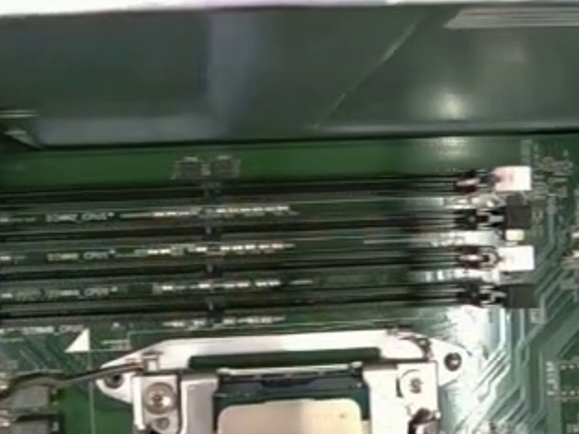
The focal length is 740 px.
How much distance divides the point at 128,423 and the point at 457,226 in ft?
0.35

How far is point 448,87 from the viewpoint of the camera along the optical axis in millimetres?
149

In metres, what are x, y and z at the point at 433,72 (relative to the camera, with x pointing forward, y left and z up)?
(0.135, -0.026, 0.026)

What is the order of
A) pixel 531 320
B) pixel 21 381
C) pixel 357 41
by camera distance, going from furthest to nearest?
pixel 531 320, pixel 21 381, pixel 357 41

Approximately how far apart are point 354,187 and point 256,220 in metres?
0.03

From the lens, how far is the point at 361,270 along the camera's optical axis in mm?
204

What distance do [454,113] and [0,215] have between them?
120mm

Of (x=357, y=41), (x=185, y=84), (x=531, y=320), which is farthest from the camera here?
(x=531, y=320)

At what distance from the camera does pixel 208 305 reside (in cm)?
19.9

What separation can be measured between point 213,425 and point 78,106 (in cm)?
9.1

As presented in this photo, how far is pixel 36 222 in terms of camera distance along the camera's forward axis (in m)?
0.19

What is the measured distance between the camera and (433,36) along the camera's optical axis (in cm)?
11.0

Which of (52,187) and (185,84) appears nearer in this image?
(185,84)

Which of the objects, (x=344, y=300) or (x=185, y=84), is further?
(x=344, y=300)

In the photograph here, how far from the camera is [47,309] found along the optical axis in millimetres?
194

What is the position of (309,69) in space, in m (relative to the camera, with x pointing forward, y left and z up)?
(0.126, -0.003, 0.025)

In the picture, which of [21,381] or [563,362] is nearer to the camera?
[21,381]

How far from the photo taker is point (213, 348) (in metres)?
0.20

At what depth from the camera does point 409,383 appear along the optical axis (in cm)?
20.1

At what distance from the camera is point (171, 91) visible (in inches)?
5.58

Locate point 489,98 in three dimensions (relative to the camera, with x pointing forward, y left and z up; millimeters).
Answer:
(164, -43, 26)

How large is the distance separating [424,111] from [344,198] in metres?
0.04

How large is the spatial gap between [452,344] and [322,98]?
0.09 metres
